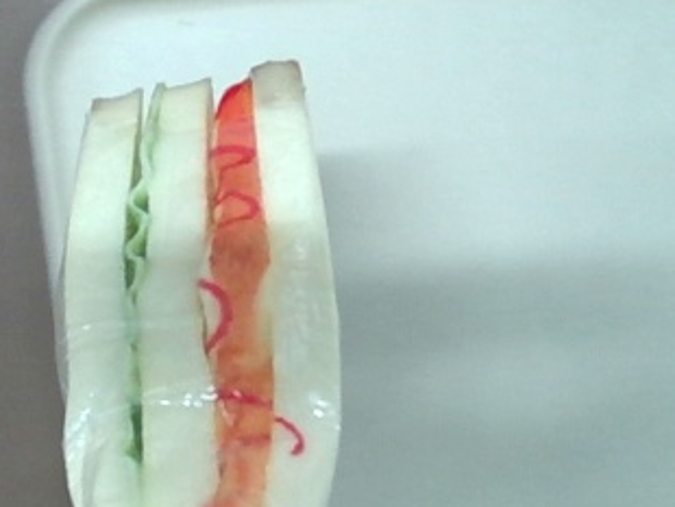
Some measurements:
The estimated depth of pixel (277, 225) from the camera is 6 inches.
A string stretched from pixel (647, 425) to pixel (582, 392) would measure 1 inch.
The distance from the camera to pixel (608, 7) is 12 inches.
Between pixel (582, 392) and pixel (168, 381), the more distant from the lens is pixel (582, 392).
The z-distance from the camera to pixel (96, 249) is 6 inches.
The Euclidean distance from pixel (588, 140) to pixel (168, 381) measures 8 inches.
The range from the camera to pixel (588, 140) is 12 inches.
